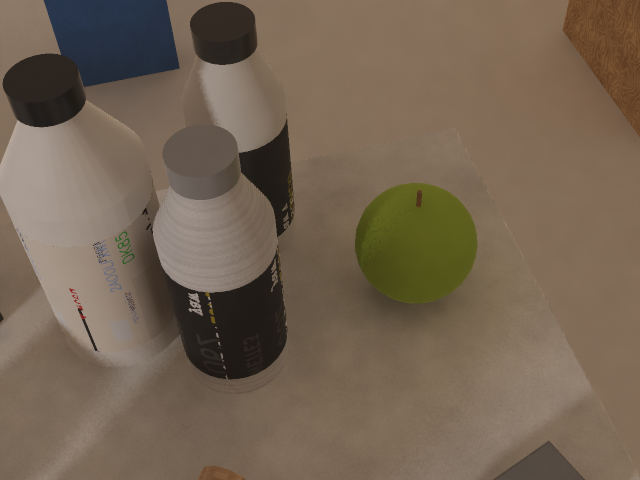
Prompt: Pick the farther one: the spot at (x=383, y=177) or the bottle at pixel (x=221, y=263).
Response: The spot at (x=383, y=177)

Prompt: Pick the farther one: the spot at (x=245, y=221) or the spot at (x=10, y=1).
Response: The spot at (x=10, y=1)

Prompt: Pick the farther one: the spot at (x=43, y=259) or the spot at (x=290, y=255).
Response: The spot at (x=290, y=255)

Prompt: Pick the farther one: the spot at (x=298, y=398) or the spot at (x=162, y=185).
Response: The spot at (x=162, y=185)

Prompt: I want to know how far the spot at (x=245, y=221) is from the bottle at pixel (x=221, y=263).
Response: 0.020 m

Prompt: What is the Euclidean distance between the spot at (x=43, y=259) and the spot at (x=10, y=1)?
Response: 1.817 m

